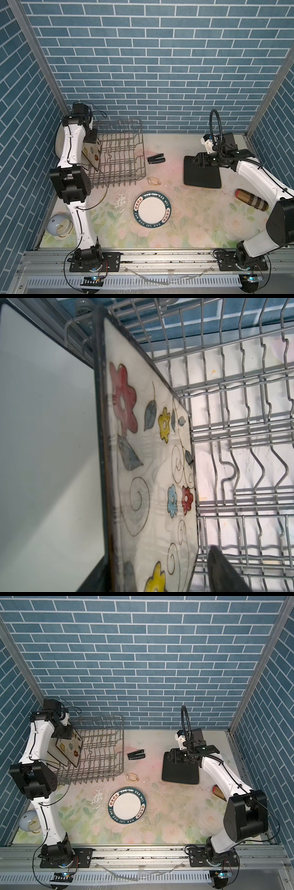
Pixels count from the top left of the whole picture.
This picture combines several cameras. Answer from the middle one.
Aiming the end effector at the cream plate at pixel 42,450 requires, in the camera image, a move up.
The lateral correction needed for the cream plate at pixel 42,450 is to the left.
Along the tool axis, the cream plate at pixel 42,450 sits beyond the tool tip by 51 mm.
